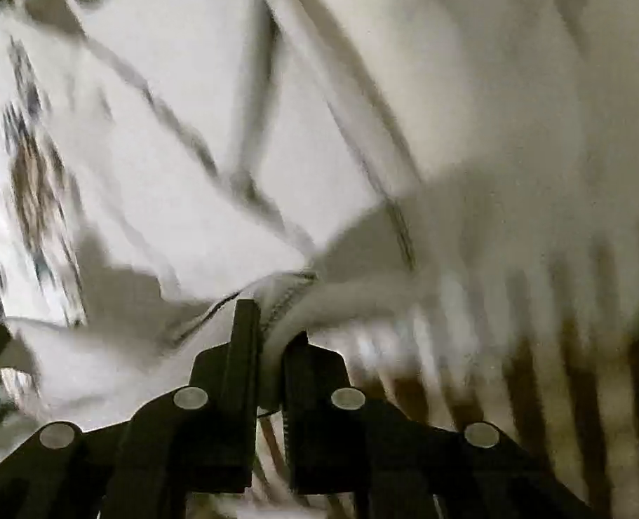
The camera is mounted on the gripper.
Prompt: what is distance of point (392, 138) to the camera
(Unit: inches) Reply in plain English.
Response: Estimated at 7.3 inches.

Prompt: Of point (78, 259) and point (240, 226), which lies nearer to the camera? Reply in plain English.
Response: Should be point (240, 226).

Prompt: Camera-to-point (552, 127) range in inches? Reply in plain English.
Response: Roughly 5.9 inches.

